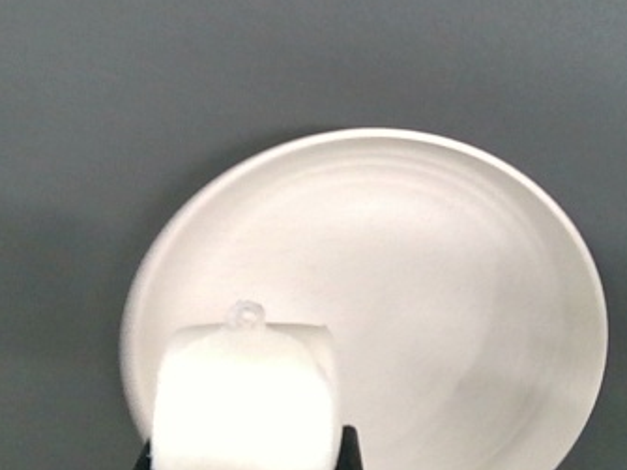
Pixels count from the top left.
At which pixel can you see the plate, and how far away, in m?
(448, 300), 0.317 meters

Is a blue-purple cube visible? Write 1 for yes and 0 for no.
0

